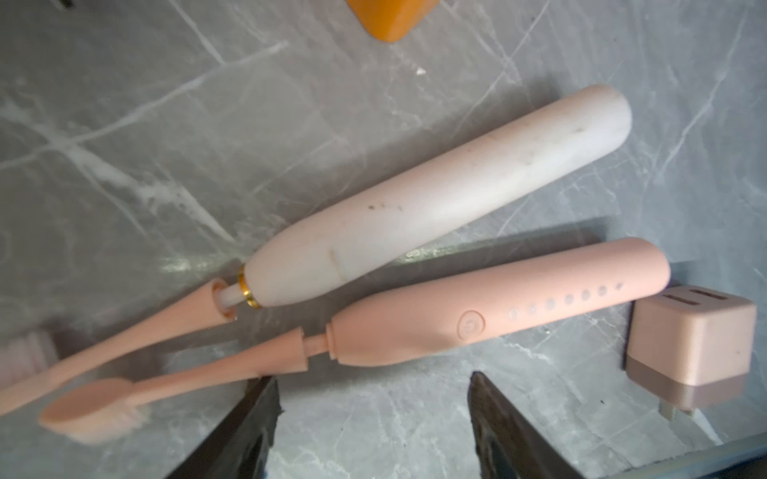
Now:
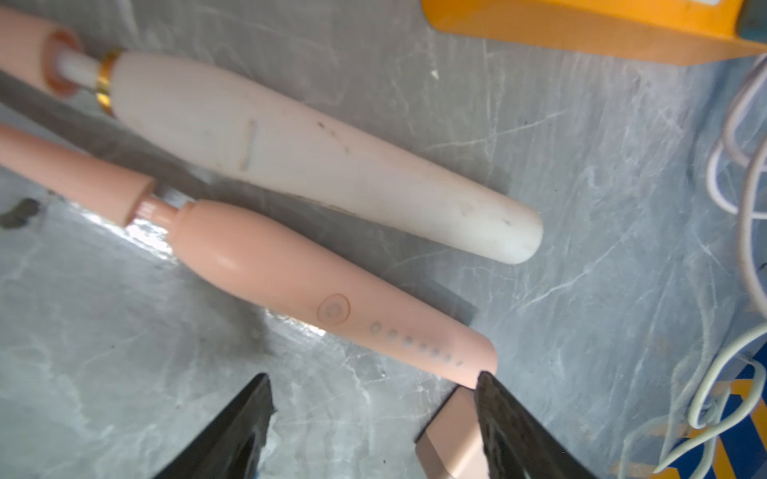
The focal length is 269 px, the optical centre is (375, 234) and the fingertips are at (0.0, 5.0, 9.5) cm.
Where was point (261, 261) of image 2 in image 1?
[396, 327]
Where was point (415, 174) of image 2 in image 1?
[462, 172]
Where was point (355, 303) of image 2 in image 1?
[483, 309]
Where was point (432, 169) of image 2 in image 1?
[473, 153]
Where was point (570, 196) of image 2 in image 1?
[638, 28]
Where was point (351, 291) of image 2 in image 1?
[473, 302]
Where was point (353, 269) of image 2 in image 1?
[462, 281]
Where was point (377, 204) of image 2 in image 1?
[448, 221]
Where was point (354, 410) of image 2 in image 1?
[540, 375]
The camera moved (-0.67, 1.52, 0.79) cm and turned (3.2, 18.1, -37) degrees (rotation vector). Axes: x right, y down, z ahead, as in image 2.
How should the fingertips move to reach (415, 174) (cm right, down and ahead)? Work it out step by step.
In image 1: (462, 172)
Lens distortion: small
Corrected for the turn = (462, 172) rotated by (-3.2, -18.1, 37) degrees = (393, 225)
Parallax in y = 225 − 174 = 51 px
Pixels from centre = 225 − 234 = -9 px
Depth = (focal length × move down − pixels from centre × move ahead) / parallax = (269 × 1.52 − (-9) × 0.79) / 51 = (408.88 − (-7.11)) / 51 = 415.99 / 51 = 8.2 cm
Right of the camera = (x − centre x) × depth / focal length = (415 − 375) × 8.2 / 269 = 1.2 cm
Down from the camera = (y − centre y) × depth / focal length = (174 − 234) × 8.2 / 269 = -1.8 cm
Offset = (right, down, depth) − fingertips = (1.2, -1.8, 8.2) − (0.0, 5.0, 9.5) = (1.2, -6.8, -1.3) cm
Between the fingers? no
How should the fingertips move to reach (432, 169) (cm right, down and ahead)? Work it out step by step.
In image 1: (473, 153)
Lens distortion: small
Corrected for the turn = (473, 153) rotated by (-3.2, -18.1, 37) degrees = (410, 217)
Parallax in y = 217 − 169 = 48 px
Pixels from centre = 217 − 234 = -17 px
Depth = (focal length × move down − pixels from centre × move ahead) / parallax = (269 × 1.52 − (-17) × 0.79) / 48 = (408.88 − (-13.43)) / 48 = 422.31 / 48 = 8.8 cm
Right of the camera = (x − centre x) × depth / focal length = (432 − 375) × 8.8 / 269 = 1.9 cm
Down from the camera = (y − centre y) × depth / focal length = (169 − 234) × 8.8 / 269 = -2.1 cm
Offset = (right, down, depth) − fingertips = (1.9, -2.1, 8.8) − (0.0, 5.0, 9.5) = (1.9, -7.1, -0.7) cm
Between the fingers? no
